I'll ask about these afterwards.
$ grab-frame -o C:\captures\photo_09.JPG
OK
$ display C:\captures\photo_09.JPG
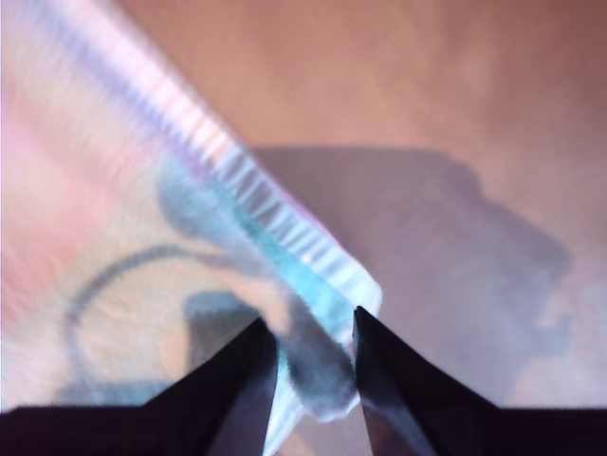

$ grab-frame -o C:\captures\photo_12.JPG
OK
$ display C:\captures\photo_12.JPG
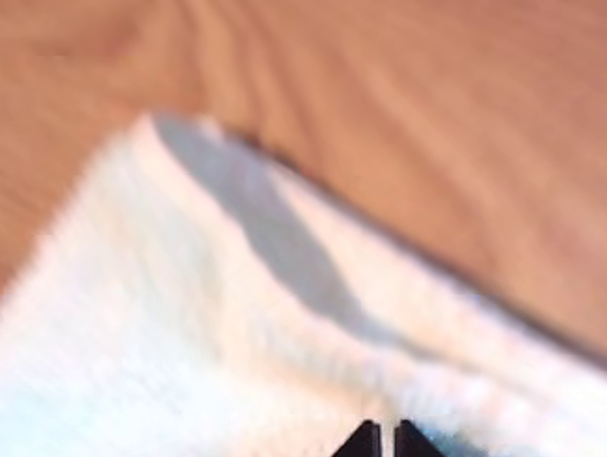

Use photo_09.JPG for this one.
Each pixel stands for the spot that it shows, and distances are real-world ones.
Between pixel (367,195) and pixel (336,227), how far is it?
1.7 centimeters
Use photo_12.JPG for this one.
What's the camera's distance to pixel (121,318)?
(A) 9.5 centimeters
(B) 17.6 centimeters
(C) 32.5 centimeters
(B) 17.6 centimeters
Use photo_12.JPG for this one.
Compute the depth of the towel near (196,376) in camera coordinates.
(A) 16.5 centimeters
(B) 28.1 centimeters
(A) 16.5 centimeters
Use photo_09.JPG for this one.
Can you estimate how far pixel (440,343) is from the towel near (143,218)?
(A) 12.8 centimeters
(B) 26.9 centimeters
(A) 12.8 centimeters
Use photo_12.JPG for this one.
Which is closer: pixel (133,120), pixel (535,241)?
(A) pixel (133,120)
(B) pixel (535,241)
(B) pixel (535,241)
